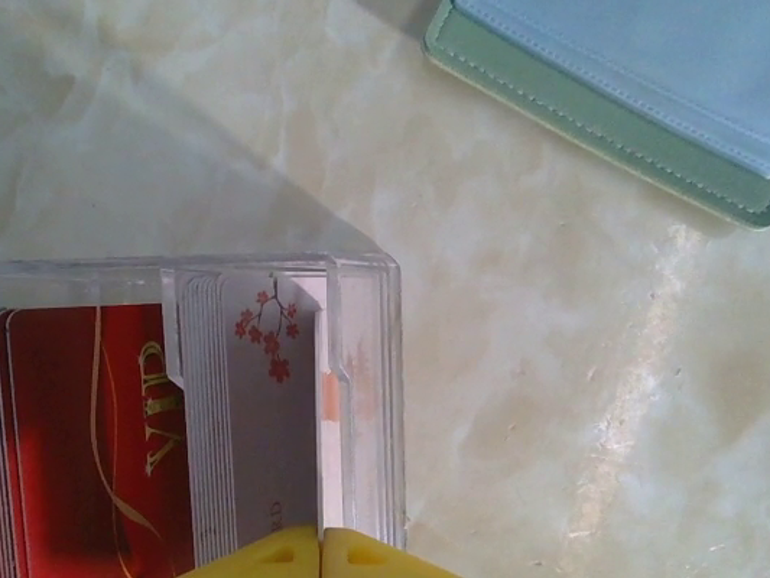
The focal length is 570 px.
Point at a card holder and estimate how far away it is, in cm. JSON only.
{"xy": [463, 44], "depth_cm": 14.7}
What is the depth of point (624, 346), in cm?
16.0
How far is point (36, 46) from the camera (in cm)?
15.8
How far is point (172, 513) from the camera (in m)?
0.126
